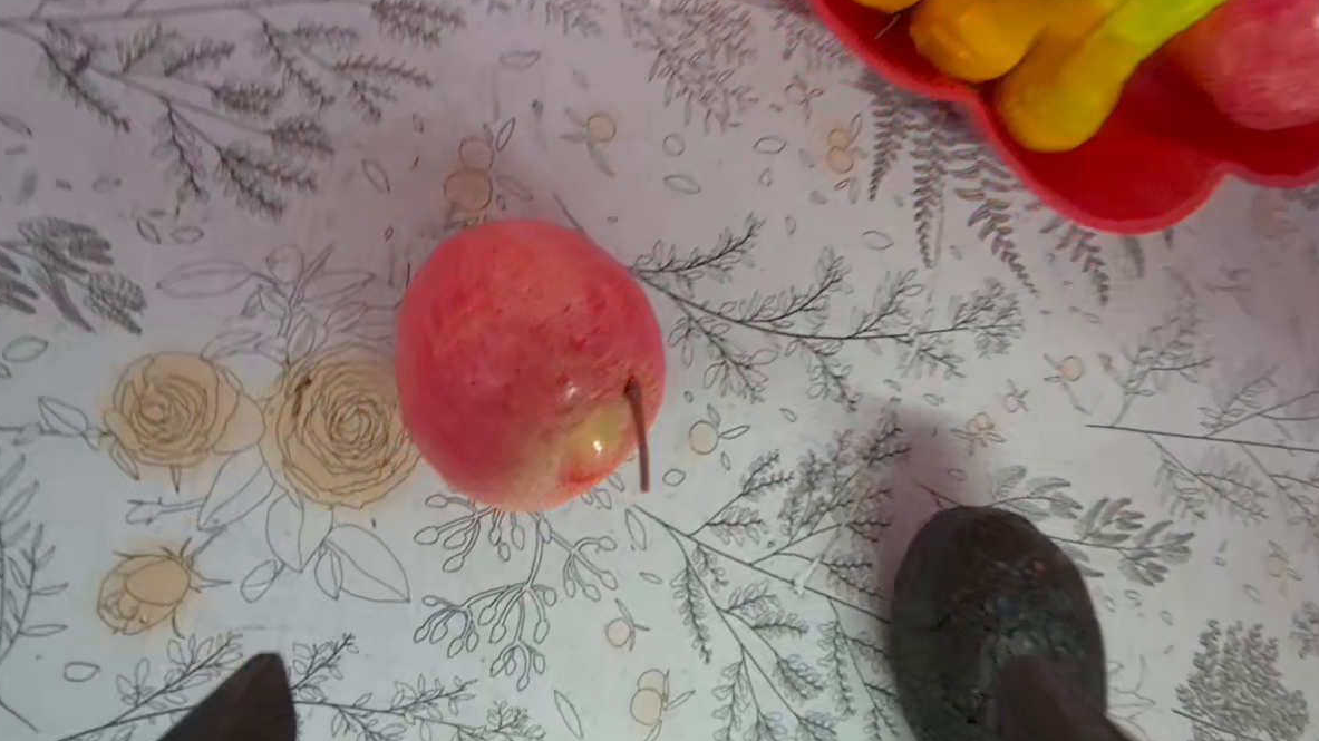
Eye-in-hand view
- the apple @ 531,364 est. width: 6 centimetres
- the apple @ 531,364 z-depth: 15 centimetres
